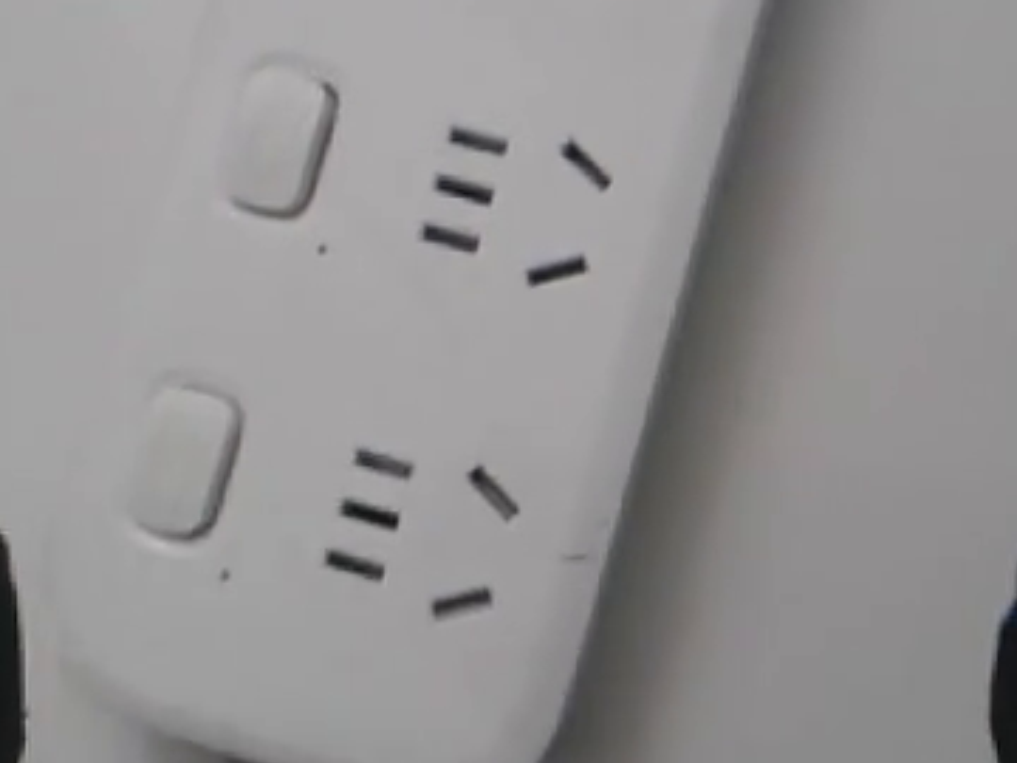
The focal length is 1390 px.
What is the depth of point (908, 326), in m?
0.194
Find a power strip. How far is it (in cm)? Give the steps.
Pixel: (427, 210)
Edges: (187, 131), (684, 273)
Apparent size = √((684 − 187)² + (273 − 131)²) = 517 px
True size ≈ 6.6 cm
Distance from the camera = focal length × true size ÷ apparent size = 1390 × 6.6 ÷ 517 = 17.7 cm
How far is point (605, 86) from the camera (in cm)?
17.2
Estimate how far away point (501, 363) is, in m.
0.169
